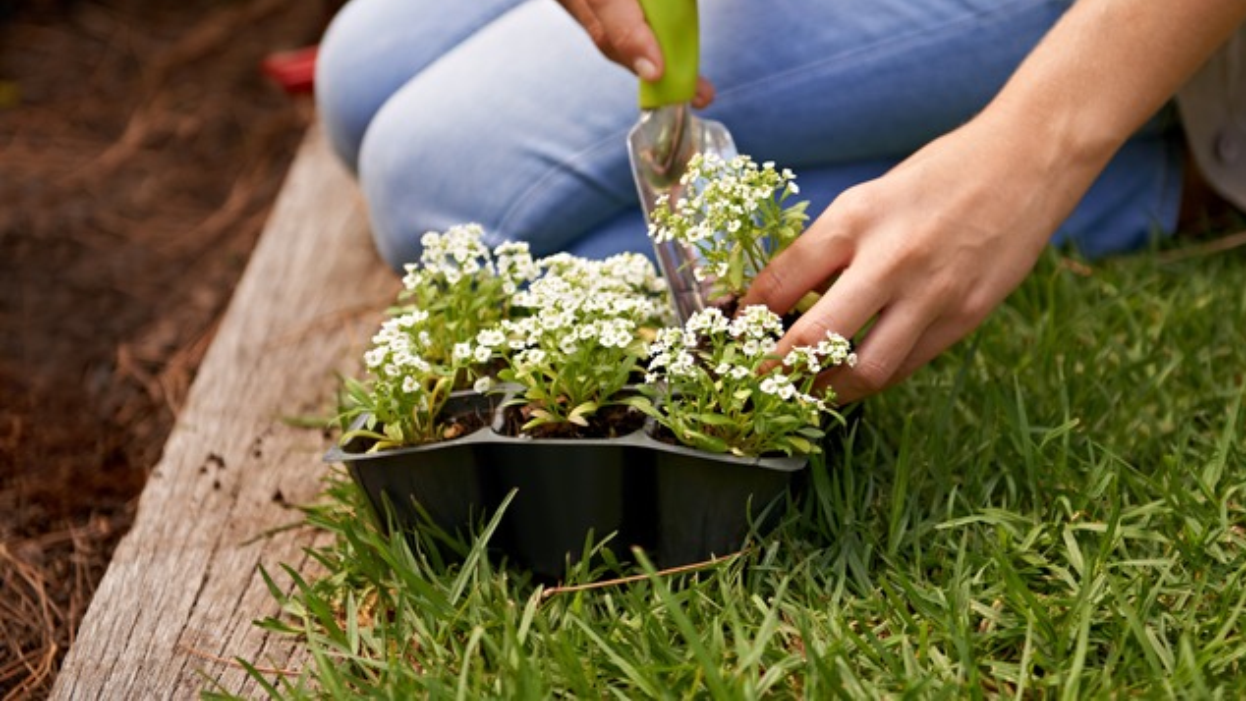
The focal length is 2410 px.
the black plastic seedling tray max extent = 17.5 cm
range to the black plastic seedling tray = 90.9 cm
